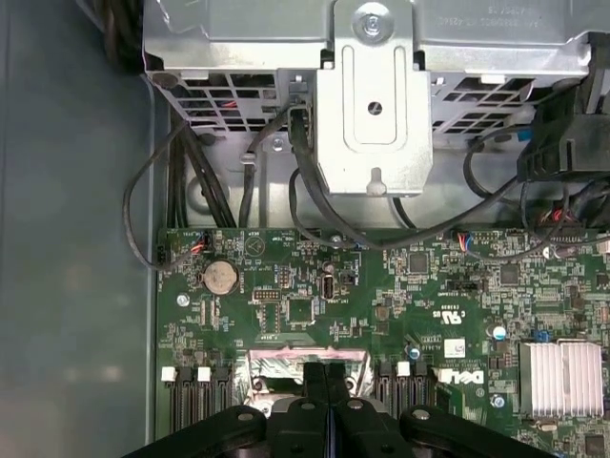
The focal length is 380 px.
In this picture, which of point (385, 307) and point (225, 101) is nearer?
point (225, 101)

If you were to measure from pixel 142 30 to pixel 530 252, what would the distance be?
244 mm

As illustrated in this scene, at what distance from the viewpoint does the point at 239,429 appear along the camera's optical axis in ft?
0.327

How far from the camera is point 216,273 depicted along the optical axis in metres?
0.227

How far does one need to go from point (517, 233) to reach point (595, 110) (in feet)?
0.299

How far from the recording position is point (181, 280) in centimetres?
23.3

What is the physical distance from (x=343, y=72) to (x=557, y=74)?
0.312ft

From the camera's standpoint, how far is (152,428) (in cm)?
22.4

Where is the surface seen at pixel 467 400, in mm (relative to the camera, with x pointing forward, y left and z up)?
(233, -102, -104)

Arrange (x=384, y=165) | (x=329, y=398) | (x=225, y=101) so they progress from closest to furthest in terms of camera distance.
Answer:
(x=329, y=398) → (x=384, y=165) → (x=225, y=101)

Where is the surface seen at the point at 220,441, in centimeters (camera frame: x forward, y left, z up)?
(9.4, 2.1, -5.2)

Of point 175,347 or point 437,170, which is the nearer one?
point 175,347

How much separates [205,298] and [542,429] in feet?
0.732

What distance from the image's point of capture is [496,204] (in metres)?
0.249

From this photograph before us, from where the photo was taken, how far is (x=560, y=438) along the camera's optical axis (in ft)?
0.764

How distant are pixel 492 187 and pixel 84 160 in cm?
24.0

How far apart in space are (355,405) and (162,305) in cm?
15.7

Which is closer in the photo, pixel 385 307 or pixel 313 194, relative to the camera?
pixel 313 194

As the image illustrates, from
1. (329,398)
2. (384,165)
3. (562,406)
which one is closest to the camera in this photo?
(329,398)

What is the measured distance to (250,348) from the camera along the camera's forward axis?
23.0 centimetres

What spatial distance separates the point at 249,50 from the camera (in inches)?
6.26

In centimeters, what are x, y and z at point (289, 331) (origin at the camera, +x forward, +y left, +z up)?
(23.2, 0.8, -6.0)

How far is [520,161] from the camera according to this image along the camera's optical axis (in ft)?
0.632
